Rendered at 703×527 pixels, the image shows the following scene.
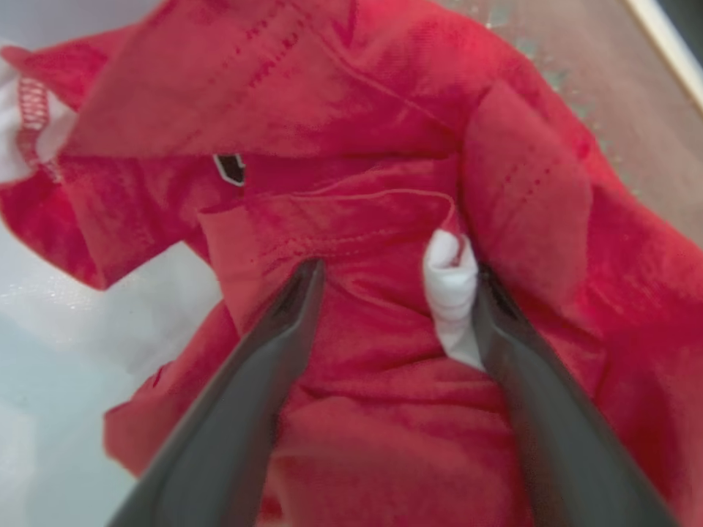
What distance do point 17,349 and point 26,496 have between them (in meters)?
0.05

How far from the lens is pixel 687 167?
0.24 meters

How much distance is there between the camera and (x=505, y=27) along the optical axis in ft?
0.69

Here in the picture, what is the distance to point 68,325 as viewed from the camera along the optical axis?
0.434ft

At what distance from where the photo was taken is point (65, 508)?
0.13 meters

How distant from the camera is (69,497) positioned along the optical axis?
0.13 metres

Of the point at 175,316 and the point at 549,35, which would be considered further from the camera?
the point at 549,35

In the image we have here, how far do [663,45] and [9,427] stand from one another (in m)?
0.42

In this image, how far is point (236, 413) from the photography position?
67 millimetres

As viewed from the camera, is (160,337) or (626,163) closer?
(160,337)

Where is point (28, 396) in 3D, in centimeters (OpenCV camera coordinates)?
(-11.3, 4.7, 13.1)

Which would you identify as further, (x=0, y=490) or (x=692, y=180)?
(x=692, y=180)

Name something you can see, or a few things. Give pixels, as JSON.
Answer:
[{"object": "red clothing", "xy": [370, 343]}]

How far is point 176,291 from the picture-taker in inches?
5.50

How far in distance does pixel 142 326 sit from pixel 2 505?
79 millimetres

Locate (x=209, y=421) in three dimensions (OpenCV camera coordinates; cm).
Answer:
(-2.4, 2.7, 6.5)

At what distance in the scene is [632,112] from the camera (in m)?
0.23

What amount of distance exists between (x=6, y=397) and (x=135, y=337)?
0.04m
